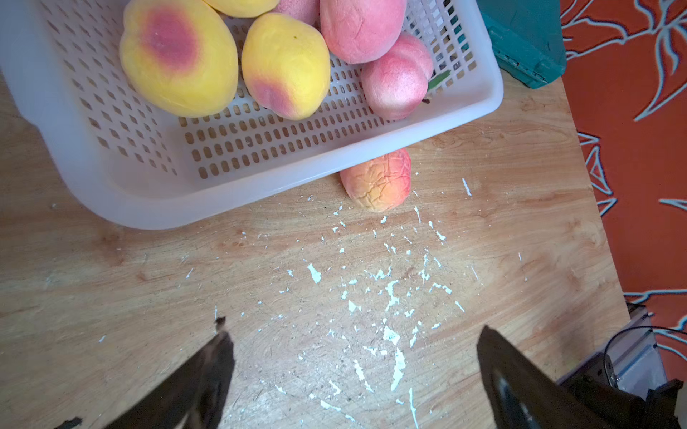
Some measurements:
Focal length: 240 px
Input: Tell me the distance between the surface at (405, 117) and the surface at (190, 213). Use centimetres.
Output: approx. 24.6 cm
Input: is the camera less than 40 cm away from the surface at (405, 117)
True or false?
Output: true
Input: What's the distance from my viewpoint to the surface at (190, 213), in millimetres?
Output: approx. 125 mm
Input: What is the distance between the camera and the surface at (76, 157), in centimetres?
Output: approx. 11.0 cm
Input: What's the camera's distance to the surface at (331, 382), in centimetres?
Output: approx. 23.7 cm
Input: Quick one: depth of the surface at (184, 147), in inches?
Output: approx. 8.4 in
